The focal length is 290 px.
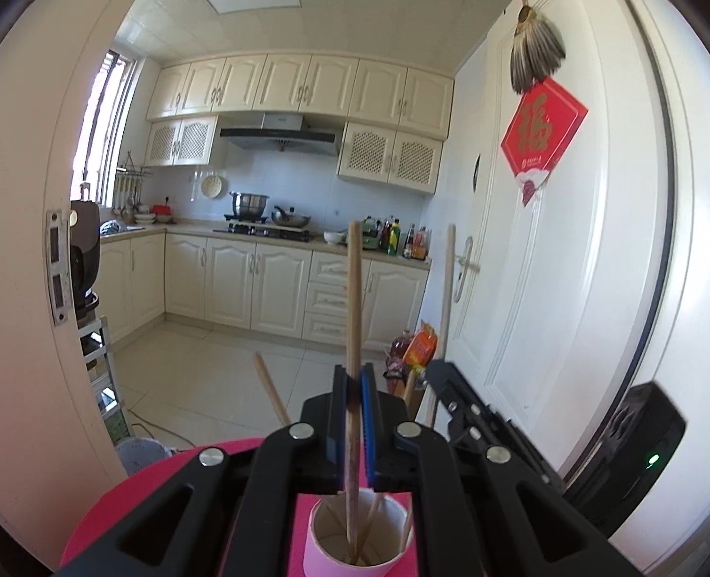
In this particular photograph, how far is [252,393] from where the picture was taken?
145.9cm

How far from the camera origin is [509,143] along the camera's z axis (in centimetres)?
70.1

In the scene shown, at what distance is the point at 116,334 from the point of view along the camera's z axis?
1.39m

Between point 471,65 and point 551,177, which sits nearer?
point 551,177

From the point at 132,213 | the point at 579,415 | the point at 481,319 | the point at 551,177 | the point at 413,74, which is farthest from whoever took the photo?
the point at 132,213

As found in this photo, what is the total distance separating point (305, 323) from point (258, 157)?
143.5cm

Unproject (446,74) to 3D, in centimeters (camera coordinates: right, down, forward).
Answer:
(69.4, -163.2, 167.9)

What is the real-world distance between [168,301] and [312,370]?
1.32m

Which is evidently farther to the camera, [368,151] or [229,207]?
[229,207]

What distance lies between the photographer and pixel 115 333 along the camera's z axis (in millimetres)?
1380

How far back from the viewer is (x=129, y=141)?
64.19 inches

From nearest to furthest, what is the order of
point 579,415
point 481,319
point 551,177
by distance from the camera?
point 579,415
point 551,177
point 481,319

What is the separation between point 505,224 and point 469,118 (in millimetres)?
1100

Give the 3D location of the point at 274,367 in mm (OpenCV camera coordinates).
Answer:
(-523, 506, 1774)

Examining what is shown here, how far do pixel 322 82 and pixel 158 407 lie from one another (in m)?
2.32

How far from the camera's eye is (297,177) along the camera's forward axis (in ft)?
7.25

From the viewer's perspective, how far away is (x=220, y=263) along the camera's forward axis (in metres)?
1.93

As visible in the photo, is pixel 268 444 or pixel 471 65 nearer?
pixel 268 444

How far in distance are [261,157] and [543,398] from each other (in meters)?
2.45

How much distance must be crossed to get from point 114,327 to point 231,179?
60.16 inches

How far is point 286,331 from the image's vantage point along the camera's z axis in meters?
2.07

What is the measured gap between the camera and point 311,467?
0.216 ft

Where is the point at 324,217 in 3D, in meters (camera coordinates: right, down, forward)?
(-0.242, -0.578, 2.295)
